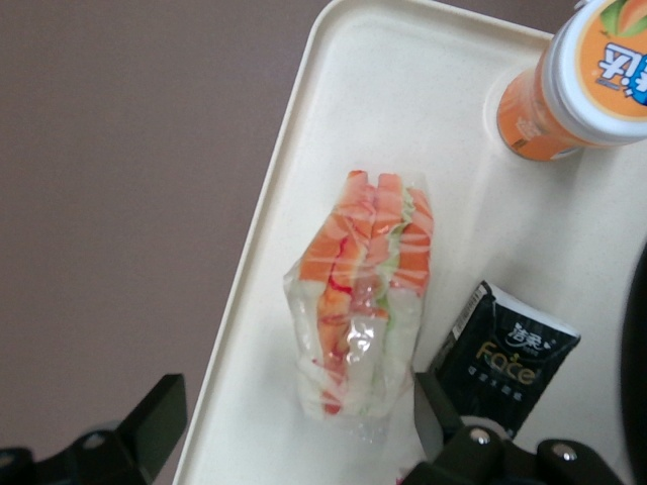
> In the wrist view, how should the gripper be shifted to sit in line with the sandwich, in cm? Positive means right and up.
(+2.3, +3.6)
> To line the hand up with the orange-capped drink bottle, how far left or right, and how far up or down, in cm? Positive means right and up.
(+9.9, +11.2)
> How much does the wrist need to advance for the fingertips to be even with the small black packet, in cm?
4.5
